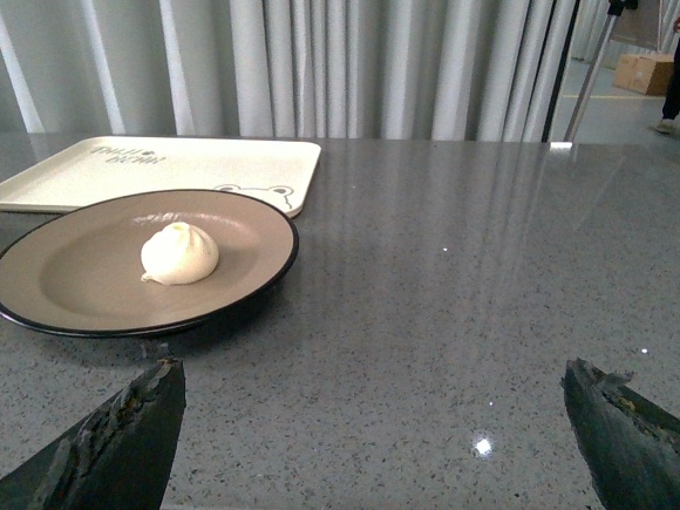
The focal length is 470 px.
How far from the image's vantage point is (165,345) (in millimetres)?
326

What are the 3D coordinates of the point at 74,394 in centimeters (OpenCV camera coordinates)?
(-16.6, 8.7, 28.3)

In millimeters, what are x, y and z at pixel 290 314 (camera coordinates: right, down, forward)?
(-39, 46, 360)

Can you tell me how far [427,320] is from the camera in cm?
35.7

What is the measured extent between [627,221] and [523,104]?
0.322 m

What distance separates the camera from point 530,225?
0.508 metres

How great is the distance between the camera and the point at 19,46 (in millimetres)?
741

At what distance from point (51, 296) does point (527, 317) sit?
348mm

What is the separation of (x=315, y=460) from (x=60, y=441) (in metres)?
0.195

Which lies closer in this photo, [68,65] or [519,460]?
[519,460]

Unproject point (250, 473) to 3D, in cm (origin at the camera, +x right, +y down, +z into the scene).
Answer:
(-4.7, 11.3, 23.7)

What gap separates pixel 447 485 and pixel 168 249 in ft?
0.802

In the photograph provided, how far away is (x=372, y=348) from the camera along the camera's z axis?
12.85 inches

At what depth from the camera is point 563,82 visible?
75.8cm

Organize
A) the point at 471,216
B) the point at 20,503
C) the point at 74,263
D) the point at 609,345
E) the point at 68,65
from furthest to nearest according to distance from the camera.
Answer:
the point at 68,65 > the point at 471,216 > the point at 74,263 > the point at 609,345 > the point at 20,503

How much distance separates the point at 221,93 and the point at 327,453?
70.1cm

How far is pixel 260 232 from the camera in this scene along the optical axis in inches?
15.81

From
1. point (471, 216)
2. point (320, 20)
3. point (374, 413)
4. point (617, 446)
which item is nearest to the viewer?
point (617, 446)

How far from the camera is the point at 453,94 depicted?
2.510 ft

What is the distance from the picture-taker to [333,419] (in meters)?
0.269

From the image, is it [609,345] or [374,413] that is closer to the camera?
[374,413]

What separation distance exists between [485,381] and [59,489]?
27.8cm

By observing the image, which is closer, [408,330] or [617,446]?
[617,446]
